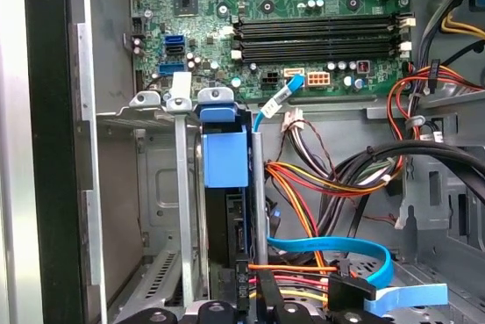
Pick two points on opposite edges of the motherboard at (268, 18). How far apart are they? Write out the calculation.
Real size ≈ 22.8 cm
Edges: (131, 18), (401, 18)
Apparent size = 401 − 131 = 270 px
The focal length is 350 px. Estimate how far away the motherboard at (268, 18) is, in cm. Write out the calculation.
Distance = focal length × real size ÷ apparent size = 350 × 22.8 ÷ 270 = 29.6 cm
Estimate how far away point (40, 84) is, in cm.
15.2
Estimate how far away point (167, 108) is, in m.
0.166
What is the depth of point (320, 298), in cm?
16.1
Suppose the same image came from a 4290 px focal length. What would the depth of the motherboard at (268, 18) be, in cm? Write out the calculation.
Distance = focal length × real size ÷ apparent size = 4290 × 22.8 ÷ 270 = 362.3 cm
